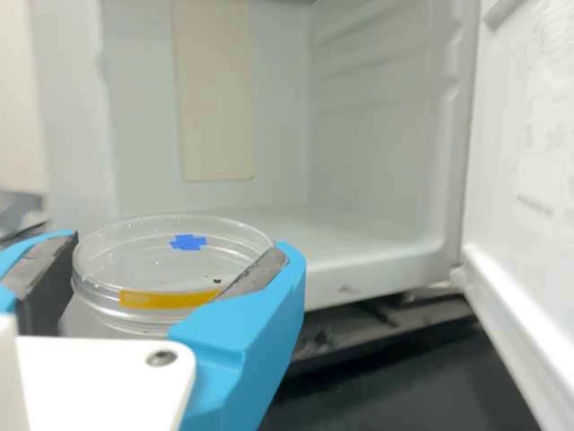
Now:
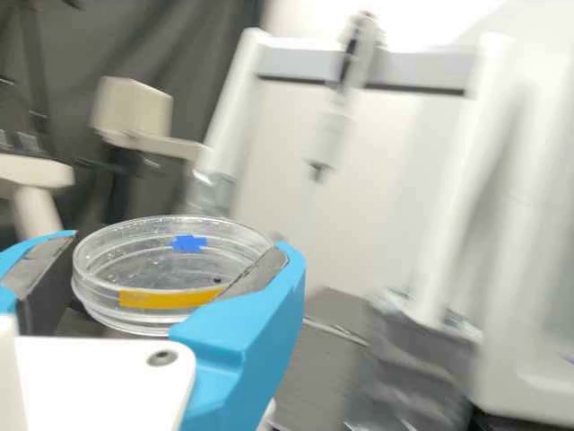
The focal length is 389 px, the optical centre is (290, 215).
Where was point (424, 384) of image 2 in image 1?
out of view
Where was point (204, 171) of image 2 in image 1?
out of view
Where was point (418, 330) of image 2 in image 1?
out of view
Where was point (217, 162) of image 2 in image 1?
out of view
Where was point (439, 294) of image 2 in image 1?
out of view
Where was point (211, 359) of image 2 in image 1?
moved
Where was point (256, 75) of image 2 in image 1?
out of view
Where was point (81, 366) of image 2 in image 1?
on the gripper
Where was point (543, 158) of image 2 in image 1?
out of view
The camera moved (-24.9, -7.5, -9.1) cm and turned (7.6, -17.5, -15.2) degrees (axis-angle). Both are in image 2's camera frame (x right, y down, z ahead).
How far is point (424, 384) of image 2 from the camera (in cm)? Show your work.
Same point in image 1: out of view, so can't triangulate
Depth ~ 34.1 cm
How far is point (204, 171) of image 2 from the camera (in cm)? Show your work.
Same point in image 1: out of view, so can't triangulate
Depth ~ 45.3 cm
